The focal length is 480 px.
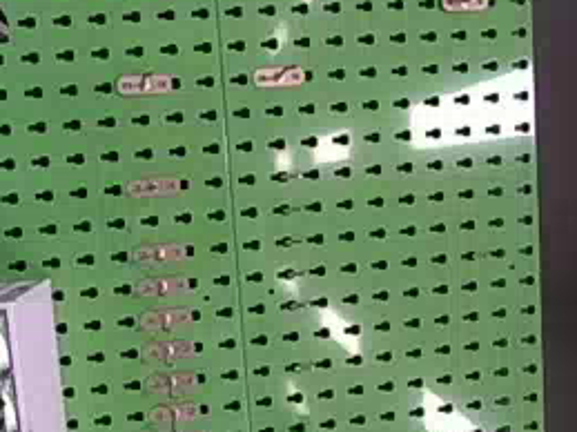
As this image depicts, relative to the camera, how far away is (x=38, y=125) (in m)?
0.682

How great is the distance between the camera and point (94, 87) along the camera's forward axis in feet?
2.211

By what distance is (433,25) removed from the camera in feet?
2.516

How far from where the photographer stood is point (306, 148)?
0.740 metres

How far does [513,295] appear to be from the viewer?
826 mm

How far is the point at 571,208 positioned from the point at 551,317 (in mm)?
419

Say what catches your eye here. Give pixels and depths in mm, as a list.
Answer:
- green pegboard (388, 210): 774 mm
- white drawer cabinet (36, 377): 590 mm

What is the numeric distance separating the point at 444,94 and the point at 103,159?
1.749ft

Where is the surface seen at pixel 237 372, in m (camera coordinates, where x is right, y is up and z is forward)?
(-0.081, -0.245, 0.745)

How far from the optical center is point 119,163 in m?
0.687

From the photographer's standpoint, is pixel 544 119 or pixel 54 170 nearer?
pixel 54 170

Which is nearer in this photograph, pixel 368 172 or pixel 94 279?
pixel 94 279

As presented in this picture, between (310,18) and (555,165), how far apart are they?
1498mm

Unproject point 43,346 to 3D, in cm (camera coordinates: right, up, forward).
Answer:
(-33.5, -17.9, 62.4)

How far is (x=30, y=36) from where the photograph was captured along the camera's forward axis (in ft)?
2.138

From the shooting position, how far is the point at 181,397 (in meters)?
0.728

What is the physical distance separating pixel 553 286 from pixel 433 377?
1.351 meters

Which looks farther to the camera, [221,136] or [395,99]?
[395,99]
